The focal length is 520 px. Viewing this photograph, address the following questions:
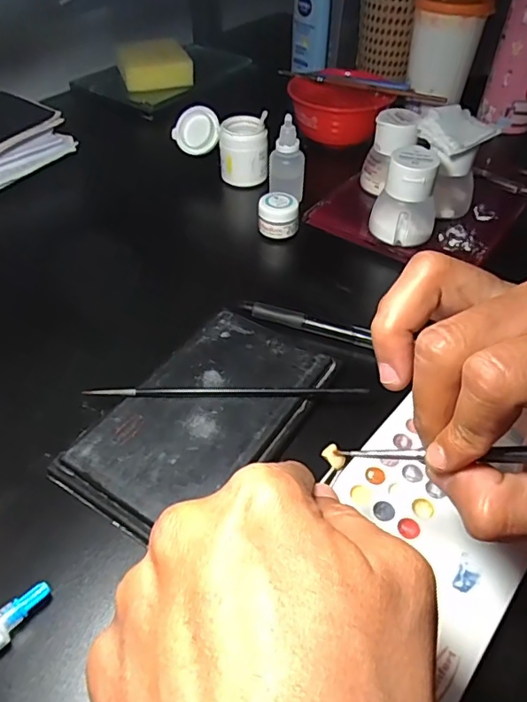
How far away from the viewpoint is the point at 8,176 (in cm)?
48.0

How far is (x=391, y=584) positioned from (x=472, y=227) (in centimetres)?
36.9

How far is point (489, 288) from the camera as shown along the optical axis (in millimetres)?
201

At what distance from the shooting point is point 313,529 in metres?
0.147

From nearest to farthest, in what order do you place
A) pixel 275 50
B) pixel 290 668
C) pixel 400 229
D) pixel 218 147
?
1. pixel 290 668
2. pixel 400 229
3. pixel 218 147
4. pixel 275 50

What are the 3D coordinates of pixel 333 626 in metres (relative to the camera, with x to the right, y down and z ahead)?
(0.017, 0.067, 0.127)

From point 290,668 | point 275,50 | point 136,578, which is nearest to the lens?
point 290,668

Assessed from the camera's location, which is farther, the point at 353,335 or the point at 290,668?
the point at 353,335

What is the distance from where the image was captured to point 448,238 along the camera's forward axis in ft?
1.392

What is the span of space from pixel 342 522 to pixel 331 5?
0.677 metres

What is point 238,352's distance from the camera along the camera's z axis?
12.94 inches

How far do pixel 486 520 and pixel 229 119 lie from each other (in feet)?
1.385

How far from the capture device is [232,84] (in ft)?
2.209

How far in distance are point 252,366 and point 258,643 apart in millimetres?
206

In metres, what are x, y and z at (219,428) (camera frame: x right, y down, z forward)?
(-0.024, 0.043, 0.287)

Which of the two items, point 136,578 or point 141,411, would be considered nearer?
point 136,578

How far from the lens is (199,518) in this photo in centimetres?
15.6

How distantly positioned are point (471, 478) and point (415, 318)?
61 millimetres

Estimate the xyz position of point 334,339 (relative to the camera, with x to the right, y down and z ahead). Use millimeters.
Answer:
(48, -8, 358)

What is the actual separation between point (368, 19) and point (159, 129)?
274 millimetres

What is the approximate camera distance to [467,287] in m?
0.197

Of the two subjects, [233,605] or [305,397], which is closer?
[233,605]

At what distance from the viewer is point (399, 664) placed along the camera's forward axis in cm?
12.8
